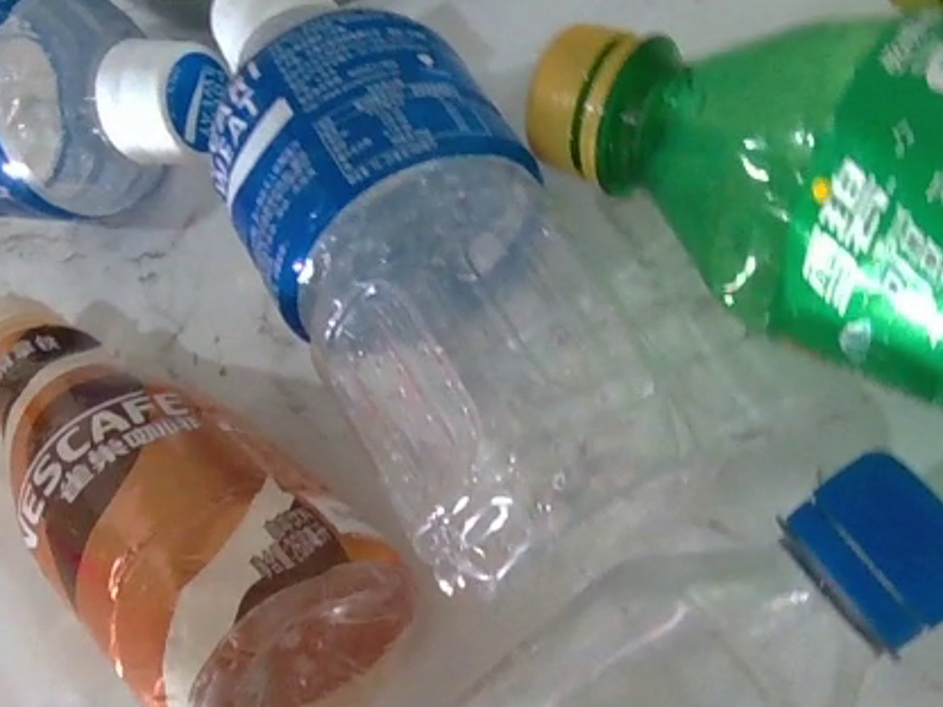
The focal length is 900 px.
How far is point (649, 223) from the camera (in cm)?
20.9
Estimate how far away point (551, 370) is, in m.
0.157
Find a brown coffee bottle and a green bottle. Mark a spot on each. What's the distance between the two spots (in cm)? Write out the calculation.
Brown coffee bottle: pixel (248, 606), depth ≈ 16.3 cm
Green bottle: pixel (932, 198), depth ≈ 12.9 cm
Gap across the image ≈ 12.8 cm
Depth gap = 16.3 − 12.9 = 3.4 cm
Straight-line distance = √(gap across the image² + depth gap²) = √(12.8² + 3.4²) = 13.2 cm
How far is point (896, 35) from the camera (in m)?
0.136
